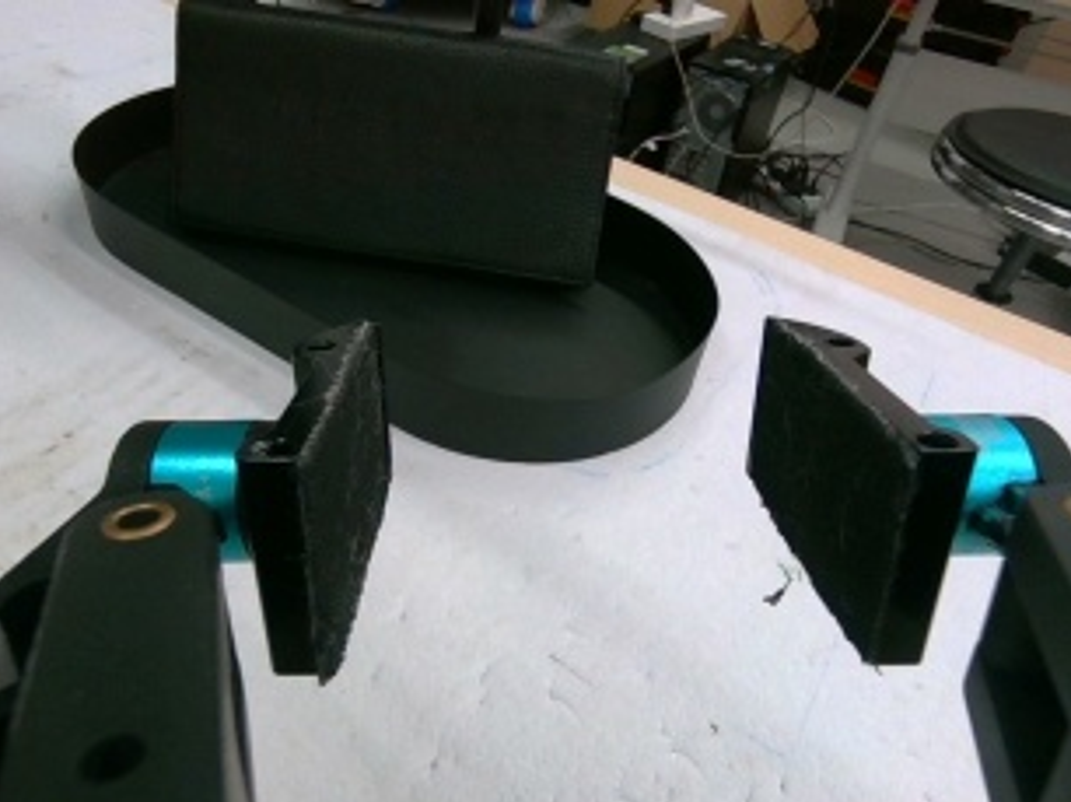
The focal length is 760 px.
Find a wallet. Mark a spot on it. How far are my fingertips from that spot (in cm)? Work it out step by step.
Where the fingertips would meet: at (570, 477), depth: about 11.2 cm
Wallet: at (383, 138), depth: about 31.4 cm
Ahead = object depth - fingertip depth = 31.4 - 11.2 = 20.2 cm
Right of the fingertips: about -6.1 cm
Down from the fingertips: about -12.5 cm
Distance = sqrt(ahead^2 + right^2 + down^2) = sqrt(20.2^2 + (-6.1)^2 + (-12.5)^2) = 24.5 cm
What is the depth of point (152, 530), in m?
0.073
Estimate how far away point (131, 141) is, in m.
0.363
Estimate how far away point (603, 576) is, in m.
0.229
